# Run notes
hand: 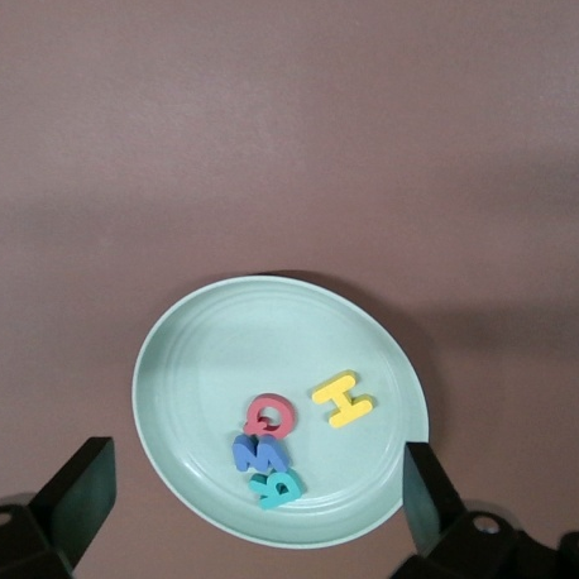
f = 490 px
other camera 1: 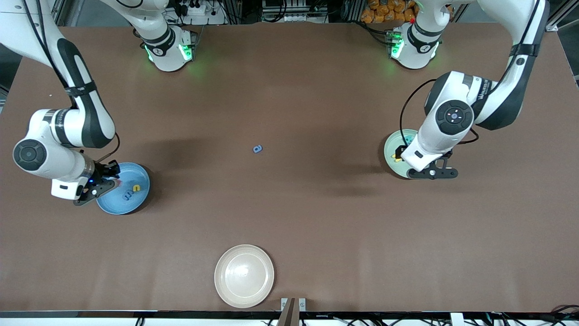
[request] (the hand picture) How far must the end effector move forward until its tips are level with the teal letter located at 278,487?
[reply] 18.1 centimetres more.
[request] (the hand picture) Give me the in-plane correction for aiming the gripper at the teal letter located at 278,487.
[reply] Move 0.1 centimetres to the right and 10.4 centimetres down.
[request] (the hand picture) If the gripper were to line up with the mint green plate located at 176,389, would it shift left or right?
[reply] The mint green plate located at 176,389? left.
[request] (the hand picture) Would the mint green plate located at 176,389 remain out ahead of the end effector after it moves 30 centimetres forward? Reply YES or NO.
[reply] NO.
